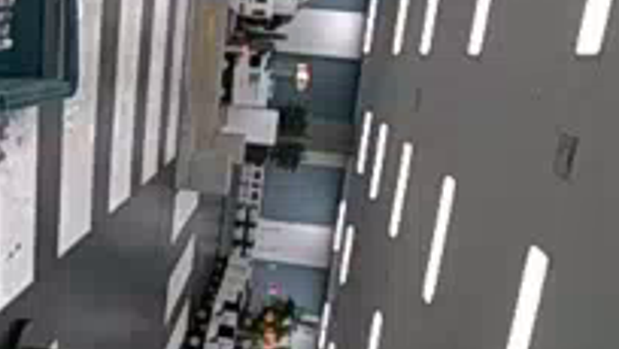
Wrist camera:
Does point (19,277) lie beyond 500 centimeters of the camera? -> no
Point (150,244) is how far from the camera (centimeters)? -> 562.7 centimeters
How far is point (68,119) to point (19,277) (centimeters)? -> 84.6 centimeters
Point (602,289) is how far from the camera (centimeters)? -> 352.0 centimeters
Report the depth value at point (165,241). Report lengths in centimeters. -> 634.1 centimeters
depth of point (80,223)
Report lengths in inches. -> 136.3 inches
